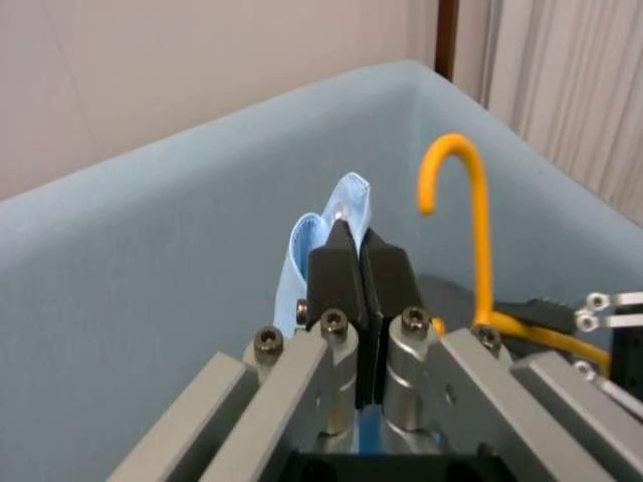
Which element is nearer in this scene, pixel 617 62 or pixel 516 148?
pixel 516 148

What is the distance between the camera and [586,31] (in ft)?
2.836

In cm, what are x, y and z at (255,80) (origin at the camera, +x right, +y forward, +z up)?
(-12.3, 63.6, 23.8)

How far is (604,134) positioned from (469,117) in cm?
60.0

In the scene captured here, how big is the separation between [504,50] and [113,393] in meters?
1.202

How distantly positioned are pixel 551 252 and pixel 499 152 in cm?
16.1

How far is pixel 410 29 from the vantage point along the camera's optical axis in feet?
2.727

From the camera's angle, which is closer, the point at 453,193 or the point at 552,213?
the point at 552,213

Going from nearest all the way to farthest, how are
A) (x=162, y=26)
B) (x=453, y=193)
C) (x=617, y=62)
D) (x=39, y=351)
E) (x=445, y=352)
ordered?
(x=445, y=352)
(x=39, y=351)
(x=162, y=26)
(x=453, y=193)
(x=617, y=62)

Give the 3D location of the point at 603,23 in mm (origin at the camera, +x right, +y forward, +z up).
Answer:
(745, 847, 430)

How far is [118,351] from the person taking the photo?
45.2 cm

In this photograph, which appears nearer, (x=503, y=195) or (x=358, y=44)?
(x=503, y=195)

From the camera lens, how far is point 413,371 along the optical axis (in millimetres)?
86

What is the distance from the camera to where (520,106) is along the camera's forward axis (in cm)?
101.7

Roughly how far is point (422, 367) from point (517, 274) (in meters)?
0.652

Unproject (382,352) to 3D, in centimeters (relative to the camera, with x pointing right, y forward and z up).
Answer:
(1.9, 9.6, -2.4)

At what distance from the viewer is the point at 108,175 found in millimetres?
443

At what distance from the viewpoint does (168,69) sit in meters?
0.540

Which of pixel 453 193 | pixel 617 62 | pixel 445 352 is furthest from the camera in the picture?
pixel 617 62

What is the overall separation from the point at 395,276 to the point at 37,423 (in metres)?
0.515

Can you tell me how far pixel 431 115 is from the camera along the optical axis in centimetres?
68.6

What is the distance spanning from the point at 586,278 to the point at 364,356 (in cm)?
61.4

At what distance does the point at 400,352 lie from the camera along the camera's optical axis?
8.7 centimetres
